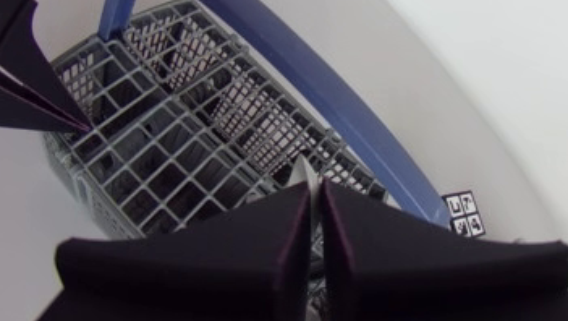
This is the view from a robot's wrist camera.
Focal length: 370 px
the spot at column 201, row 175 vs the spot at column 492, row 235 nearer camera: The spot at column 201, row 175.
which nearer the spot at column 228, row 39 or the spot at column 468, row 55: The spot at column 228, row 39.
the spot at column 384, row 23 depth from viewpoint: 60.1cm.
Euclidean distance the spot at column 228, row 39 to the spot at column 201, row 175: 11.1cm.
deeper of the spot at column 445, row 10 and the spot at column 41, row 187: The spot at column 445, row 10.
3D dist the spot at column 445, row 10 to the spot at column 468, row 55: 9.6cm.
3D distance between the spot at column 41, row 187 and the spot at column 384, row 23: 57.8cm.
